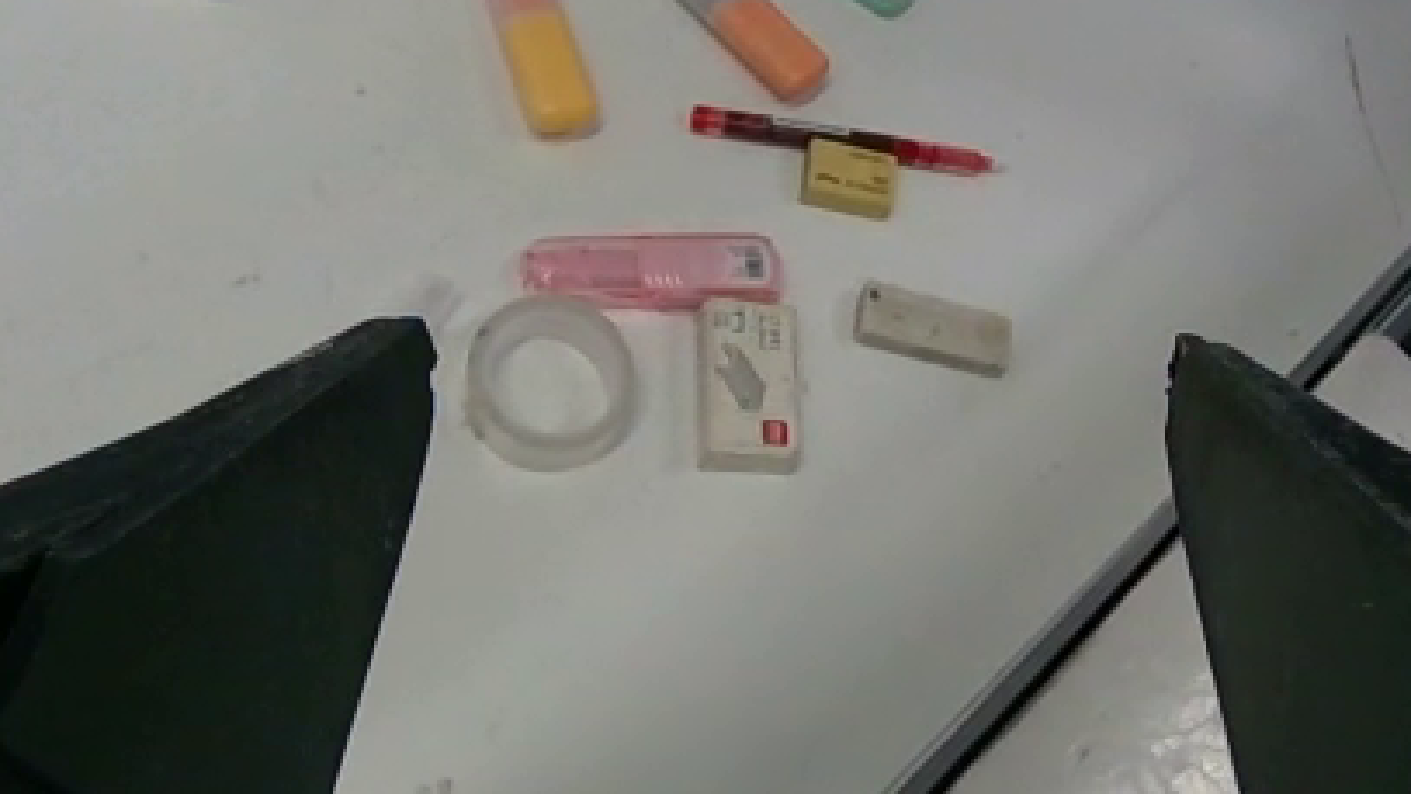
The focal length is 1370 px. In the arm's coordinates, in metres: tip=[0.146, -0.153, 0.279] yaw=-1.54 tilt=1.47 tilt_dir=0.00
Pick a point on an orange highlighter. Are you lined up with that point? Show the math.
Orange highlighter: at (542, 50)
Where the gripper would land if lowered straight down: (512, 791)
Offset right in the image ≈ -0.024 m (measured parallel to the ground, though from here the point appears right of the landing spot)
Offset up in the image ≈ 0.232 m
Image right, in the arm's axes = (cos(yaw), sin(yaw)) = (cos(-1.54), sin(-1.54)) = (0.031, -1.000)
Image up, in the arm's axes = (-sin(yaw), cos(yaw)) = (1.000, 0.031)
Move = offset right · image right + offset up · image up = -0.024 · (0.031, -1.000) + 0.232 · (1.000, 0.031) = (0.231, 0.031) m
New position = tip + move = (0.146, -0.153) + (0.231, 0.031) = (0.377, -0.122) m
Length of the move = √(0.231² + 0.031²) = 0.233 m
Lined up (within 0.02 m)? 0.233 ≥ 0.02, so no
